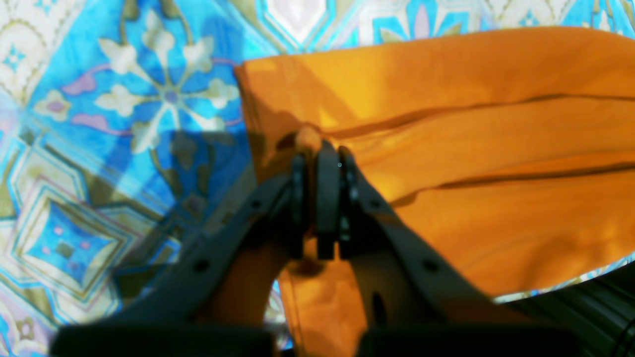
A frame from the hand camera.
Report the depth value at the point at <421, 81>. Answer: 140 mm.
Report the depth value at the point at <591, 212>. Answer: 186 mm.
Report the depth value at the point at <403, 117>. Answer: 144 mm.
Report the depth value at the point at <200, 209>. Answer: 137 mm.
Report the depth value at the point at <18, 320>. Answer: 134 mm.
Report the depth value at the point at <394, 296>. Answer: 71 mm.
